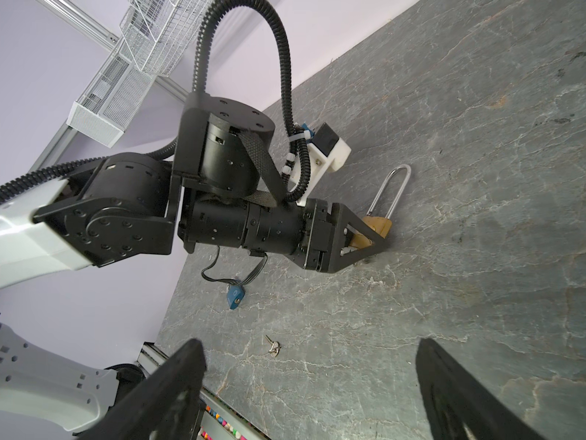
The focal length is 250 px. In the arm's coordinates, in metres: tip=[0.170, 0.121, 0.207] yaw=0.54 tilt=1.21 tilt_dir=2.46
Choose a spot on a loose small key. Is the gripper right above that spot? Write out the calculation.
Loose small key: pixel (273, 347)
Where the gripper would land: (459, 375)
Offset right in the image: about -0.246 m
Offset up in the image: about 0.043 m
Image right, in the arm's axes = (cos(yaw), sin(yaw)) = (cos(0.54), sin(0.54)) = (0.858, 0.514)
Image up, in the arm's axes = (-sin(yaw), cos(yaw)) = (-0.514, 0.858)
Move = offset right * image right + offset up * image up = -0.246 * (0.858, 0.514) + 0.043 * (-0.514, 0.858) = (-0.233, -0.090) m
New position = tip + move = (0.170, 0.121) + (-0.233, -0.090) = (-0.063, 0.031) m
Distance to move = sqrt((-0.233)^2 + (-0.090)^2) = 0.250 m
Lined up (within 0.02 m)? 0.250 >= 0.02, so no
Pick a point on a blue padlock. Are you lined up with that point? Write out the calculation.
Blue padlock: pixel (234, 298)
Where the gripper would land: (459, 375)
Offset right in the image: about -0.352 m
Offset up in the image: about 0.132 m
Image right, in the arm's axes = (cos(yaw), sin(yaw)) = (cos(0.54), sin(0.54)) = (0.858, 0.514)
Image up, in the arm's axes = (-sin(yaw), cos(yaw)) = (-0.514, 0.858)
Move = offset right * image right + offset up * image up = -0.352 * (0.858, 0.514) + 0.132 * (-0.514, 0.858) = (-0.370, -0.068) m
New position = tip + move = (0.170, 0.121) + (-0.370, -0.068) = (-0.200, 0.053) m
Distance to move = sqrt((-0.370)^2 + (-0.068)^2) = 0.376 m
Lined up (within 0.02 m)? 0.376 >= 0.02, so no
